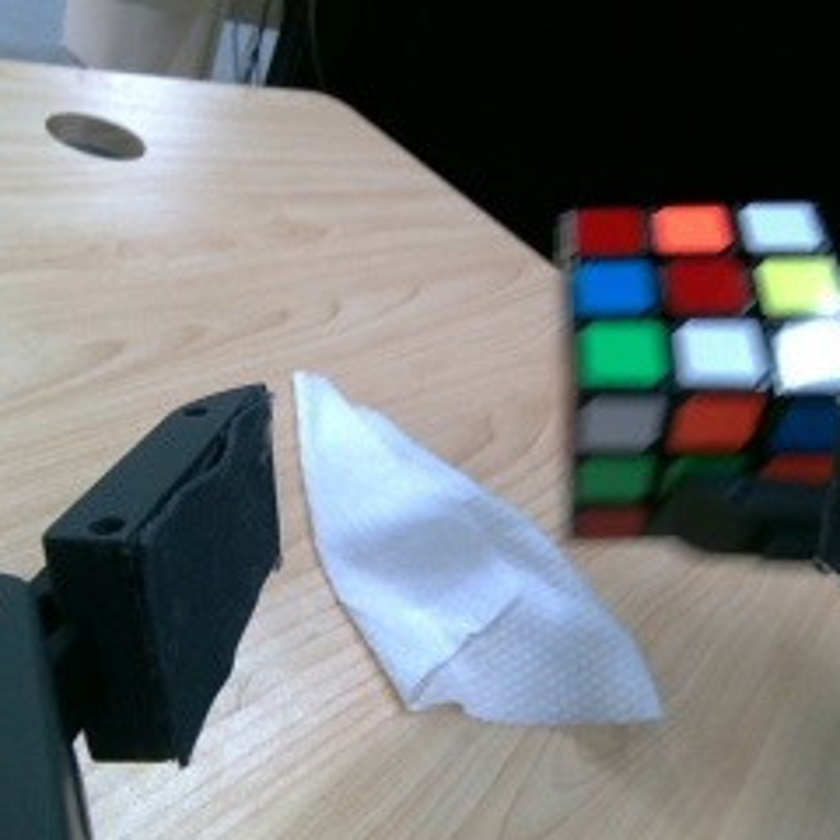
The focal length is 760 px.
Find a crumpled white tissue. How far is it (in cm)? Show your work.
Location: (453, 561)
Opposite edges: (294, 394), (560, 723)
Span in the image = sqrt((560 - 294)**2 + (723 - 394)**2) = 423 px
Actual span ~ 16.4 cm
Depth = focal length * actual span / span in the image = 760 * 16.4 / 423 = 29.5 cm
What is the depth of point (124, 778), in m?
0.181
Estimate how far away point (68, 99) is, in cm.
42.8
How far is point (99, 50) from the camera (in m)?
1.799
